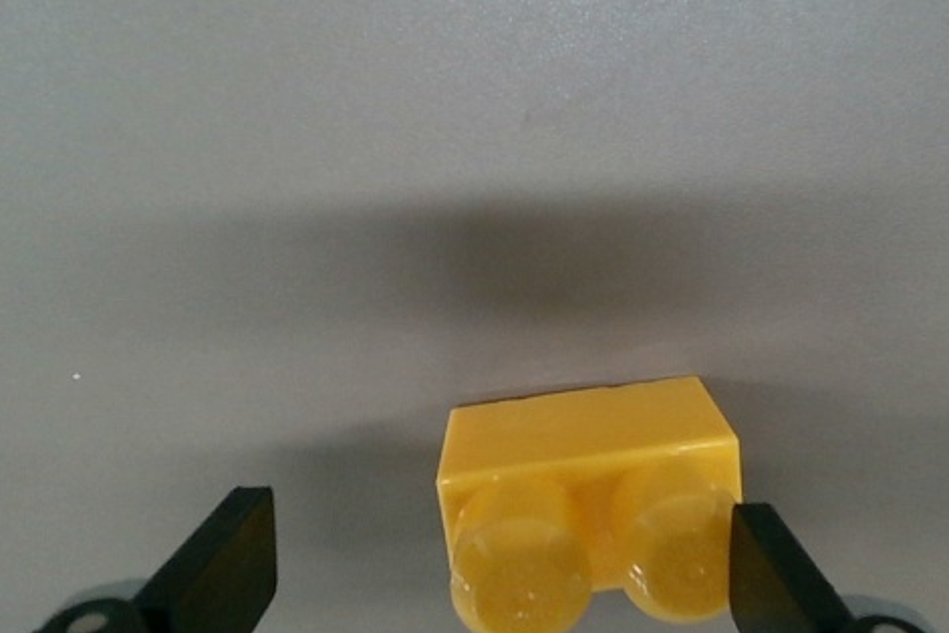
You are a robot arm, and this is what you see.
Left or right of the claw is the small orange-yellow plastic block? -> right
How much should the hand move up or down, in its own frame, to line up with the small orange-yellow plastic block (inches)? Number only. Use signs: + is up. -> 0.3
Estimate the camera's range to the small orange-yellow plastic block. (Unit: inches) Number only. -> 6.1
